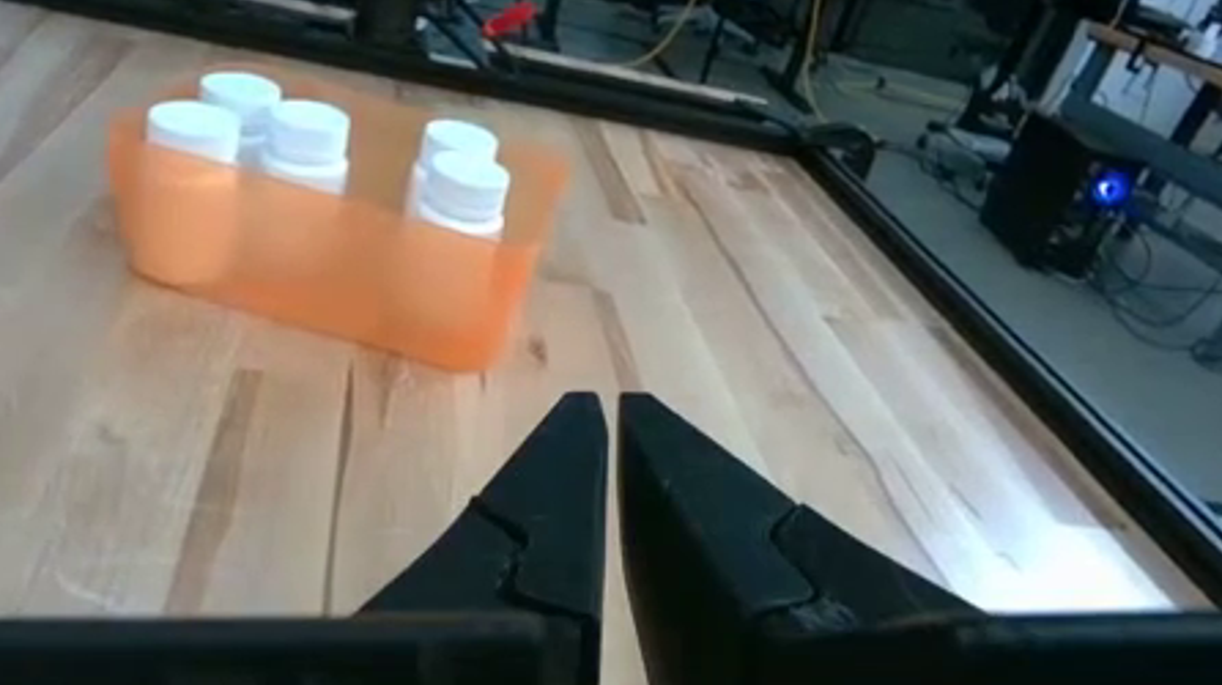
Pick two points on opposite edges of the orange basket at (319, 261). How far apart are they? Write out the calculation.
Actual span: about 17.6 cm
Opposite edges: (108, 143), (532, 264)
Span in the image = sqrt((532 - 108)^2 + (264 - 143)^2) = 441 px
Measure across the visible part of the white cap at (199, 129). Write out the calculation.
Actual span: about 3.5 cm
Opposite edges: (148, 116), (238, 139)
Span in the image = sqrt((238 - 148)^2 + (139 - 116)^2) = 93 px
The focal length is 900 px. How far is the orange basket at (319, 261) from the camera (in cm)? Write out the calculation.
Depth = focal length * actual span / span in the image = 900 * 17.6 / 441 = 35.9 cm
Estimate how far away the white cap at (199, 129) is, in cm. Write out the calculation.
Depth = focal length * actual span / span in the image = 900 * 3.5 / 93 = 33.9 cm
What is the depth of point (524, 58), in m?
0.77
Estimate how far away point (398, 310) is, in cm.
36.7
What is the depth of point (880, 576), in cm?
6.3
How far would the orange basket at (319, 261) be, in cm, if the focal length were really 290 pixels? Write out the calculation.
Depth = focal length * actual span / span in the image = 290 * 17.6 / 441 = 11.6 cm
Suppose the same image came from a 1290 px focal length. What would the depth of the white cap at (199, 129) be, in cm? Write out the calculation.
Depth = focal length * actual span / span in the image = 1290 * 3.5 / 93 = 48.5 cm
